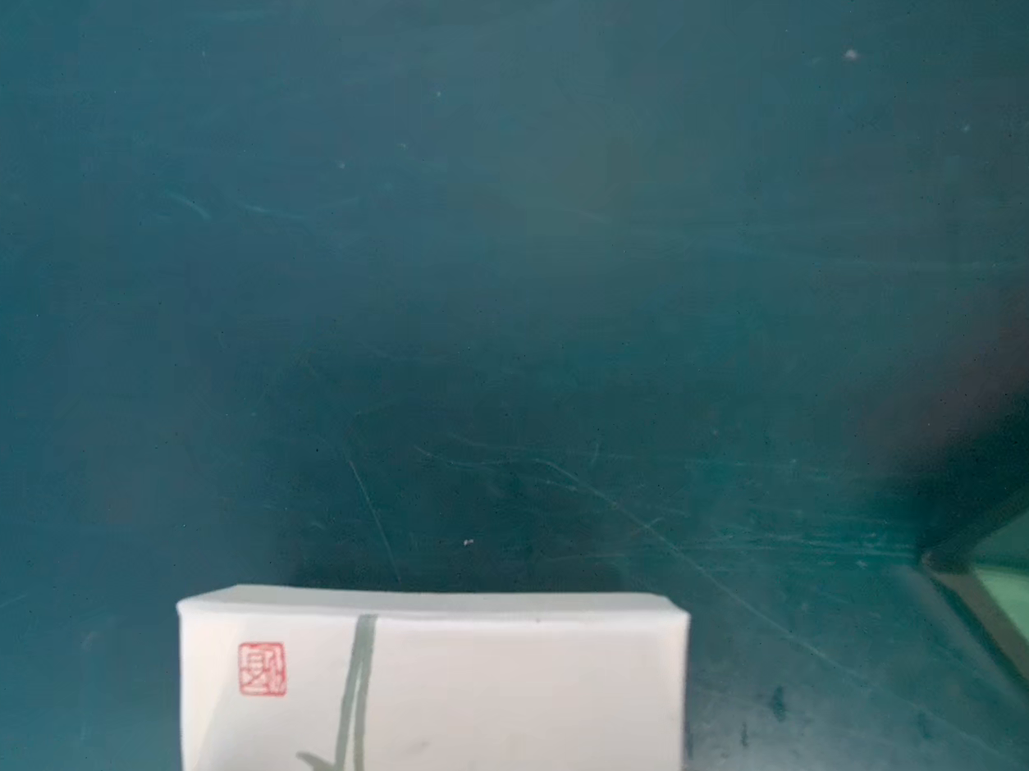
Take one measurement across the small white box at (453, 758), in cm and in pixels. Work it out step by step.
Physical size: about 7.8 cm
Endpoints: (181, 758), (683, 758)
Size in the image = 683 - 181 = 502 px
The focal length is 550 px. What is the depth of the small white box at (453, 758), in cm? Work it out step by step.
Depth = focal length * physical size / size in the image = 550 * 7.8 / 502 = 8.5 cm
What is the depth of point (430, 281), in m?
0.13
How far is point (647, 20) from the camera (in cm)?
12.1
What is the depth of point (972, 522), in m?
0.11
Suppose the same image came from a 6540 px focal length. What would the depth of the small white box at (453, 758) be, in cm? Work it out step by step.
Depth = focal length * physical size / size in the image = 6540 * 7.8 / 502 = 101.6 cm
